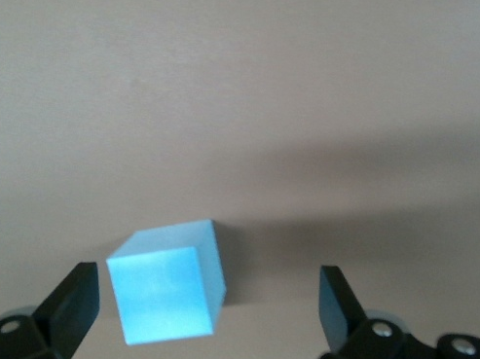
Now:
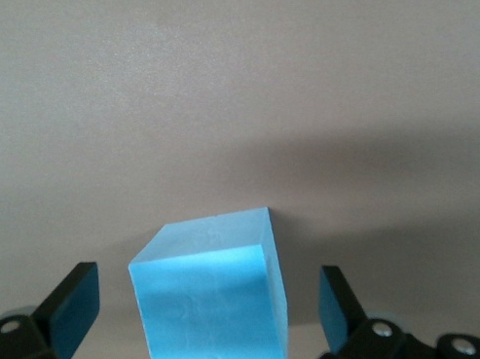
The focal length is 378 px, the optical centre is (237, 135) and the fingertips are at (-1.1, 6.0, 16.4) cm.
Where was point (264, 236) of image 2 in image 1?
[203, 240]
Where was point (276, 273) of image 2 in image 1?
[212, 266]
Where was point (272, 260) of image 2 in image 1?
[208, 256]
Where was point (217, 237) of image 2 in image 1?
[170, 241]
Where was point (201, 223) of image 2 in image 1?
[161, 230]
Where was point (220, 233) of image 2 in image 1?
[172, 238]
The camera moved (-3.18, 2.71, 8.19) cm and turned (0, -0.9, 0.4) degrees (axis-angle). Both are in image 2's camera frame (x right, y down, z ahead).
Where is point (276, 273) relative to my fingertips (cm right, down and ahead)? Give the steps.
In image 1: (212, 266)
Lens distortion: small
Without the rotation = (212, 266) rotated by (0, 0.9, -0.4) degrees = (219, 266)
Shift in x = 219 - 276 = -57 px
Pixels from centre = 219 - 237 = -18 px
Depth = (focal length * move right - pixels from centre * move ahead) / shift = (378 * (-3.18) - (-18) * 8.19) / (-57) = (-1202.04 - (-147.42)) / (-57) = -1054.62 / (-57) = 18.5 cm
Right of the camera = (x - centre x) * depth / focal length = (276 - 237) * 18.5 / 378 = 1.9 cm
Down from the camera = (y - centre y) * depth / focal length = (273 - 135) * 18.5 / 378 = 6.8 cm
Offset = (right, down, depth) - fingertips = (1.9, 6.8, 18.5) - (-1.1, 6.0, 16.4) = (3.0, 0.8, 2.1) cm
Between the fingers? no
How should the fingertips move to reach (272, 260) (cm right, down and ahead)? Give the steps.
In image 1: (208, 256)
Lens distortion: small
Without the rotation = (208, 256) rotated by (0, 0.9, -0.4) degrees = (215, 256)
Shift in x = 215 - 272 = -57 px
Pixels from centre = 215 - 237 = -22 px
Depth = (focal length * move right - pixels from centre * move ahead) / shift = (378 * (-3.18) - (-22) * 8.19) / (-57) = (-1202.04 - (-180.18)) / (-57) = -1021.86 / (-57) = 17.9 cm
Right of the camera = (x - centre x) * depth / focal length = (272 - 237) * 17.9 / 378 = 1.7 cm
Down from the camera = (y - centre y) * depth / focal length = (260 - 135) * 17.9 / 378 = 5.9 cm
Offset = (right, down, depth) - fingertips = (1.7, 5.9, 17.9) - (-1.1, 6.0, 16.4) = (2.8, -0.1, 1.5) cm
Between the fingers? maybe
